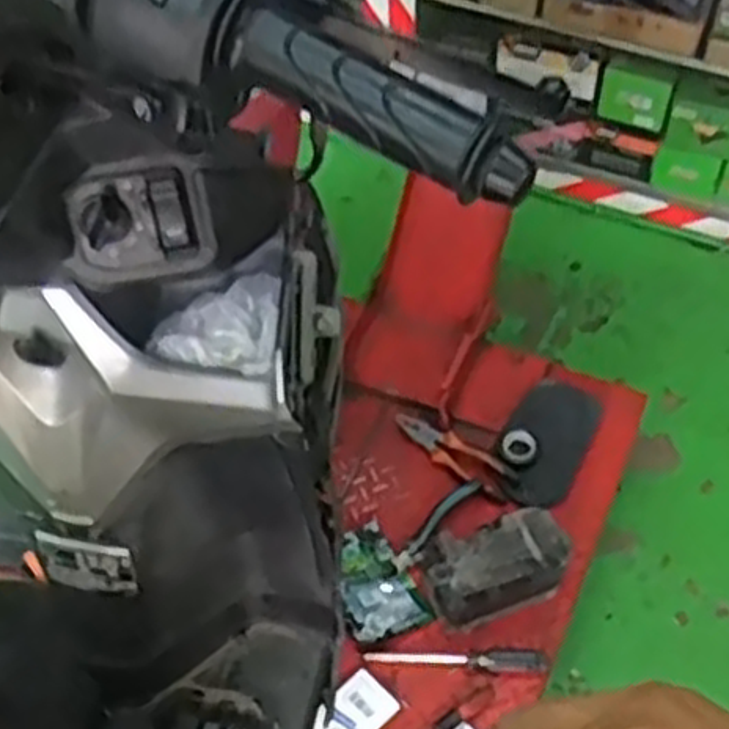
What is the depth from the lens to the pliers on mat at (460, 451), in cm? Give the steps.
Opposite edges: (394, 422), (509, 487)
Actual size across the view ~ 18.4 cm
Size in pixels = sqrt((509 - 394)**2 + (487 - 422)**2) = 132 px
Focal length ~ 1070 px
Depth = focal length * actual size / size in pixels = 1070 * 18.4 / 132 = 149.2 cm
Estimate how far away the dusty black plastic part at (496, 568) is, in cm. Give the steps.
Opposite edges: (426, 592), (568, 537)
Actual size across the view ~ 19.4 cm
Size in pixels = sqrt((568 - 426)**2 + (592 - 537)**2) = 152 px
Depth = focal length * actual size / size in pixels = 1070 * 19.4 / 152 = 136.6 cm
